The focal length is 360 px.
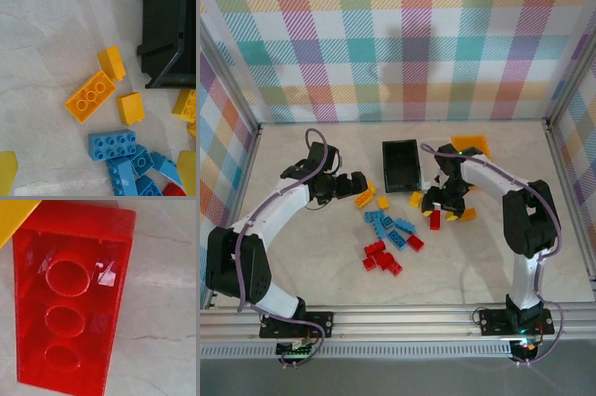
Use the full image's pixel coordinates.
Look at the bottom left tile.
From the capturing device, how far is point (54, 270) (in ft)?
0.344

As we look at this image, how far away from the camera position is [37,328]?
0.119 m

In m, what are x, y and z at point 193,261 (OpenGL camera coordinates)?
(0.029, 0.011, -0.119)

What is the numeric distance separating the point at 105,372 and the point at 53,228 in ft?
0.178

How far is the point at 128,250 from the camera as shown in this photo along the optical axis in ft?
0.311

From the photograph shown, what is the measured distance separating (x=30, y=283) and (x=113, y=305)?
0.085ft

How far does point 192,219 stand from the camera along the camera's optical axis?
111mm

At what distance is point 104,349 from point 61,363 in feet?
0.053

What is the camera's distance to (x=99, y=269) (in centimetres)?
10.5

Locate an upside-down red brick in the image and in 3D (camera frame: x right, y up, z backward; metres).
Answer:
(73, 300), at (-0.008, -0.001, -0.109)

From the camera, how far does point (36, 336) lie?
0.121 m

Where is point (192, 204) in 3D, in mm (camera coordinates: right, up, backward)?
(26, 27, -109)

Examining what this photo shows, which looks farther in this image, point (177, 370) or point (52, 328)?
point (177, 370)

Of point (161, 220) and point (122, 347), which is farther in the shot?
point (122, 347)

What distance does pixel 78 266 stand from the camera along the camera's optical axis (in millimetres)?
107

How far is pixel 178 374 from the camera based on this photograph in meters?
0.147

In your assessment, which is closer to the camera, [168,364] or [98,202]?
[98,202]
